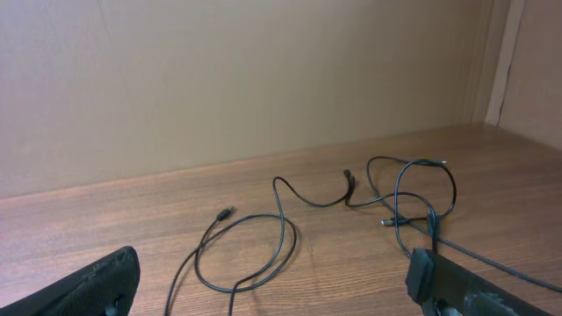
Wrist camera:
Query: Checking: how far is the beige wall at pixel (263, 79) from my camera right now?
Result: Depth: 22in.
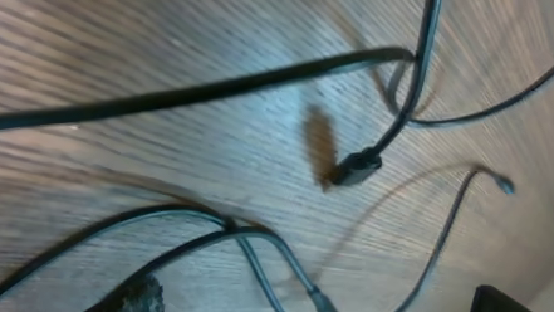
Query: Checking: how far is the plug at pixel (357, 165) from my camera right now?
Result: Depth: 7in.
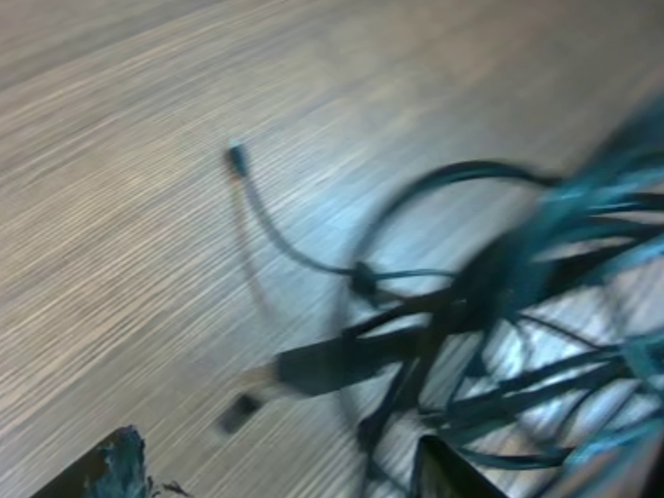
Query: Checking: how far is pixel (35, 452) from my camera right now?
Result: Depth: 10in.
